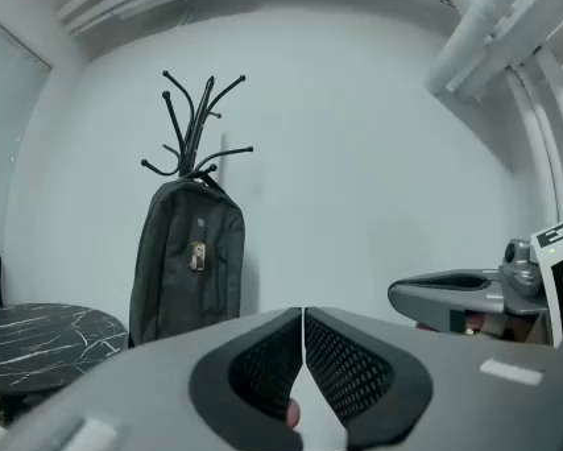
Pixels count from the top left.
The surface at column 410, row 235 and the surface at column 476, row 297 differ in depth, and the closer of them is the surface at column 476, row 297.
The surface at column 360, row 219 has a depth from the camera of 776 mm.
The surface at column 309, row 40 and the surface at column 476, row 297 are 1447 mm apart.
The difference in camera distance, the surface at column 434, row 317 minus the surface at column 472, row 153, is -618 mm.
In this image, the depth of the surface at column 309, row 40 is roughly 925 mm.
